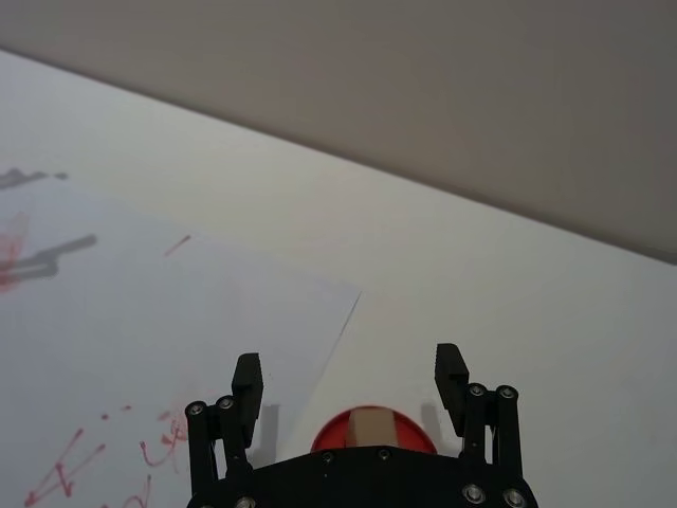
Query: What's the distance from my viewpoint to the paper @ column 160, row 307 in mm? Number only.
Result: 255
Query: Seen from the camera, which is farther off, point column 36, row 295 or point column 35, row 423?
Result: point column 36, row 295
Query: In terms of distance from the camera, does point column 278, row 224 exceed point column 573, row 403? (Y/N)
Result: Y
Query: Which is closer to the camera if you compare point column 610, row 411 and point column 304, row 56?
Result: point column 610, row 411
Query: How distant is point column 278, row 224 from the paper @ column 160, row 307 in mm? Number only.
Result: 105
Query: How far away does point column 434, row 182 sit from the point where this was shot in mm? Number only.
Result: 364
